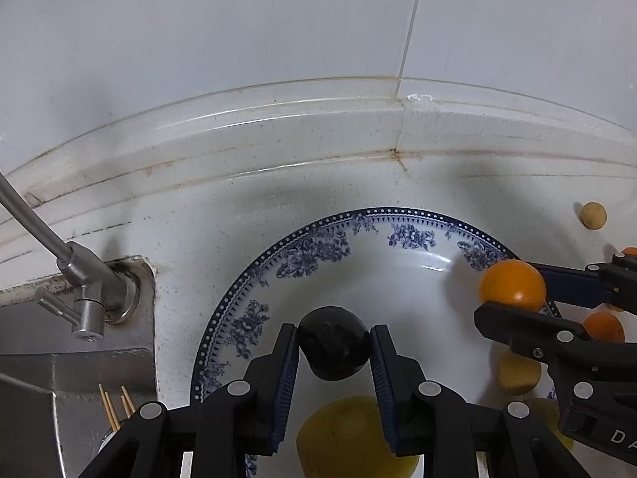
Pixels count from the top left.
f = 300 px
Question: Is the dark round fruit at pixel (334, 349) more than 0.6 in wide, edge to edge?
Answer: Yes.

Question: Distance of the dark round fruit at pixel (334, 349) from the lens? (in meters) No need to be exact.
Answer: 0.11 m.

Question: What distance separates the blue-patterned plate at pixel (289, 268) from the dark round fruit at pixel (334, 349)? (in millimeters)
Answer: 63 mm.

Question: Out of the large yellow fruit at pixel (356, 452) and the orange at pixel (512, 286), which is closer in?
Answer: The large yellow fruit.

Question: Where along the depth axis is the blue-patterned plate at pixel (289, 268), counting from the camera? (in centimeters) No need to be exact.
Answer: 16 cm.

